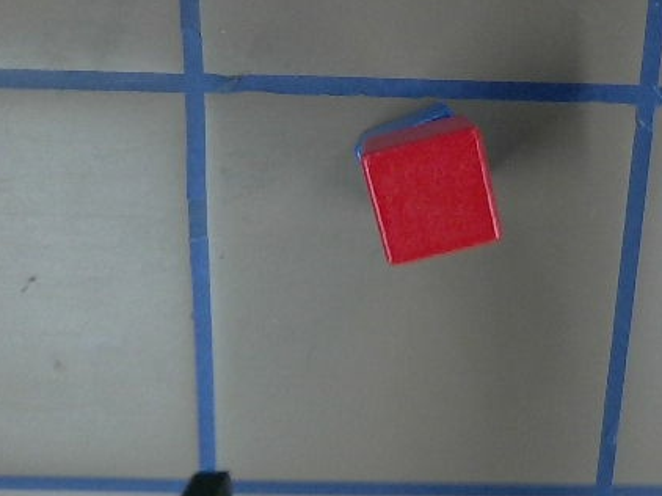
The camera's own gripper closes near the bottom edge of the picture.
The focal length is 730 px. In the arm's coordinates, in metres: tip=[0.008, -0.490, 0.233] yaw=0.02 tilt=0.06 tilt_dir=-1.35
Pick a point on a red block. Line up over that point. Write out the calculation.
Red block: pixel (425, 170)
Going straight down, the gripper lands at: (412, 249)
Gap right in the picture ≈ 0.005 m
Gap up in the picture ≈ 0.052 m
Picture right, in the arm's axes = (cos(yaw), sin(yaw)) = (cos(0.02), sin(0.02)) = (1.000, 0.020)
Picture up, in the arm's axes = (-sin(yaw), cos(yaw)) = (-0.020, 1.000)
Move = gap right * picture right + gap up * picture up = 0.005 * (1.000, 0.020) + 0.052 * (-0.020, 1.000) = (0.004, 0.052) m
New position = tip + move = (0.008, -0.490) + (0.004, 0.052) = (0.012, -0.438) m
Length of the move = sqrt(0.004^2 + 0.052^2) = 0.052 m
Already lined up (within 0.02 m)? 0.052 >= 0.02, so no
